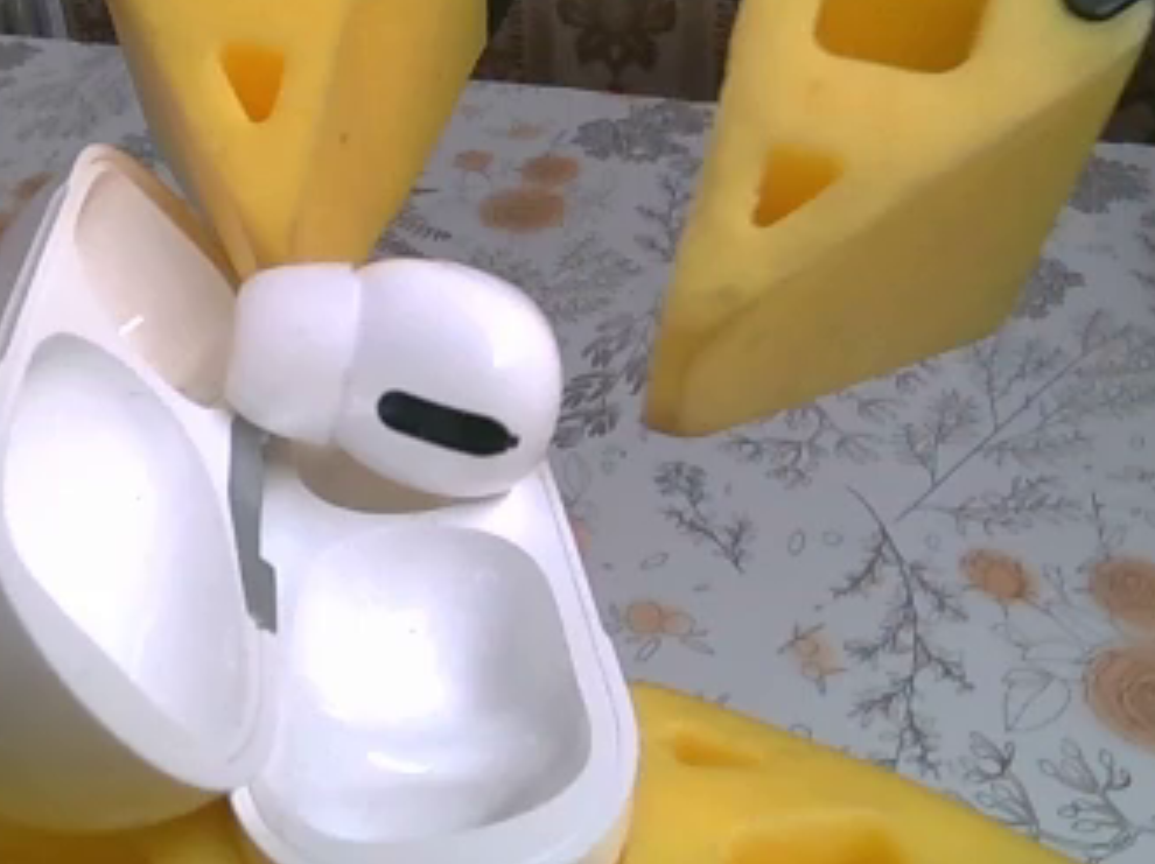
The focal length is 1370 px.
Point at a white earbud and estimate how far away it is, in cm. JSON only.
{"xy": [407, 362], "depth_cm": 8.7}
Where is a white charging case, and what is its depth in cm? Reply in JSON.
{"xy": [414, 736], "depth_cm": 7.5}
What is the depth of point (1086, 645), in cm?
38.3
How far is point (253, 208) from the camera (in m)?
0.094
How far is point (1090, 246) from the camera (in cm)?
56.0
